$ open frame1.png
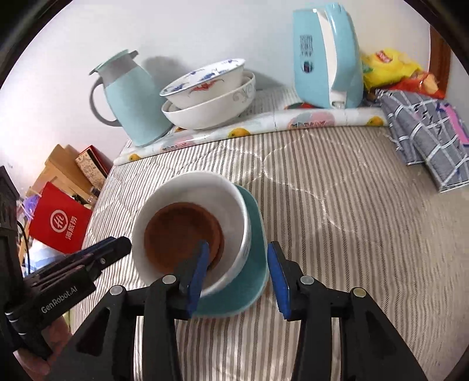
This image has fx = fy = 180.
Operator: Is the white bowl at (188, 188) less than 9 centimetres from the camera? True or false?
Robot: false
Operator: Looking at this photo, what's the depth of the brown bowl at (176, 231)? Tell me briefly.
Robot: 16.4 centimetres.
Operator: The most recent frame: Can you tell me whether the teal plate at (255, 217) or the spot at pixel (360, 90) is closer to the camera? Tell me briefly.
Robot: The teal plate at (255, 217), I think.
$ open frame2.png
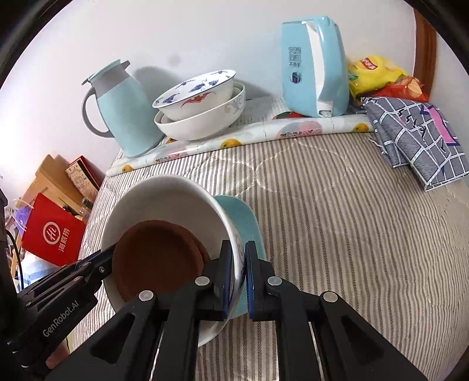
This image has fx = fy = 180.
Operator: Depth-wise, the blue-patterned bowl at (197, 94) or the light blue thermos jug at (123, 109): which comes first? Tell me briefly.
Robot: The blue-patterned bowl is nearer.
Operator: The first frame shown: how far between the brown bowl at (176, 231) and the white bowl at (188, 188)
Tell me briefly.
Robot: My estimate is 4.7 centimetres.
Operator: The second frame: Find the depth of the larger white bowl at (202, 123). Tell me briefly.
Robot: Close to 27.5 centimetres.
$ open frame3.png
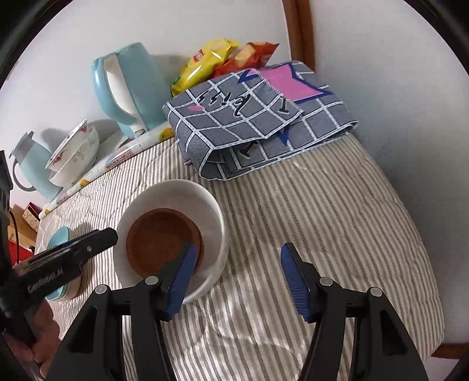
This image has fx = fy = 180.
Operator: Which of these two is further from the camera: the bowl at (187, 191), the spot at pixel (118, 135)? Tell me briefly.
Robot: The spot at pixel (118, 135) is more distant.
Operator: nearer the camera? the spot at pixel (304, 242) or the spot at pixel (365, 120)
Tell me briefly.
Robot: The closer one is the spot at pixel (304, 242).
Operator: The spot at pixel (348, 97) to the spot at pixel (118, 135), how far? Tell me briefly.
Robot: Approximately 60.1 centimetres.
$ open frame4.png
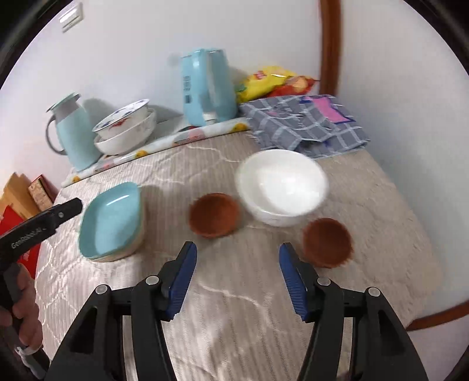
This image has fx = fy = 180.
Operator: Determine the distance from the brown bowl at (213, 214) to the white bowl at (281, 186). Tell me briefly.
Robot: ~11.3 centimetres
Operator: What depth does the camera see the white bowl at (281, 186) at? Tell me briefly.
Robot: Looks like 27.5 centimetres.
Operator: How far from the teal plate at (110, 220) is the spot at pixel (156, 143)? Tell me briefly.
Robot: About 21.1 centimetres, straight-line.
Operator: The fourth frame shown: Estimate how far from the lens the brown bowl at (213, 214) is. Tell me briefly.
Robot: Somewhere near 26.1 centimetres.
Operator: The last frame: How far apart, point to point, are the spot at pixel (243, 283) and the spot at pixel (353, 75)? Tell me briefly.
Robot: That's roughly 64.9 centimetres.
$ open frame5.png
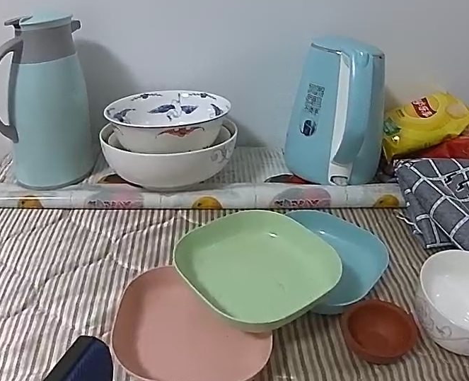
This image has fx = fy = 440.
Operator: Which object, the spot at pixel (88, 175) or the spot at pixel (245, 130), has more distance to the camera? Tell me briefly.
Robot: It's the spot at pixel (245, 130).
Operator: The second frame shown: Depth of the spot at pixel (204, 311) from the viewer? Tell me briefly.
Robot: Its depth is about 6.3 centimetres.
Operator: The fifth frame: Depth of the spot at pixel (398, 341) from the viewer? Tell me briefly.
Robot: Approximately 36.9 centimetres.
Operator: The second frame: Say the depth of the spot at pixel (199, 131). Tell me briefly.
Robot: Depth: 29.2 centimetres.
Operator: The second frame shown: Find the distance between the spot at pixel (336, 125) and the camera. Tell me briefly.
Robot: Close to 26.2 centimetres.
